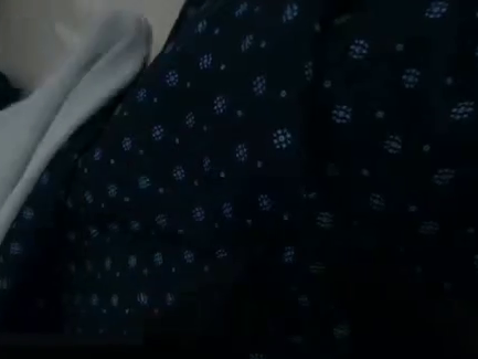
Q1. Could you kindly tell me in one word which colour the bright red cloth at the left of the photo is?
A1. Grey

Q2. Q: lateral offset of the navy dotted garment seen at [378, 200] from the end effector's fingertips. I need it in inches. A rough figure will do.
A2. 1 inch to the right

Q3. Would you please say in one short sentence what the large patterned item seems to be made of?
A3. It seems to be made of woven fabric.

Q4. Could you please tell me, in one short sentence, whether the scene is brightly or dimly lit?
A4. The scene is dimly lit, with much of the view in deep shadow.

